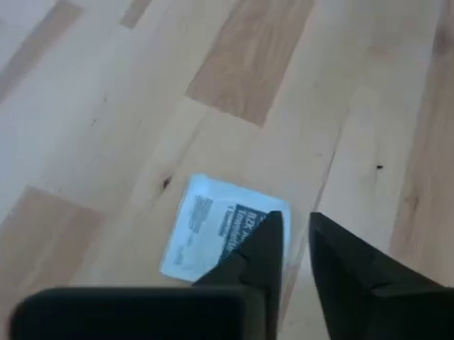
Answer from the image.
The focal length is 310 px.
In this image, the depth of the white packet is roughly 15.2 cm.
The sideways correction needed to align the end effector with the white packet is 3.3 cm to the left.
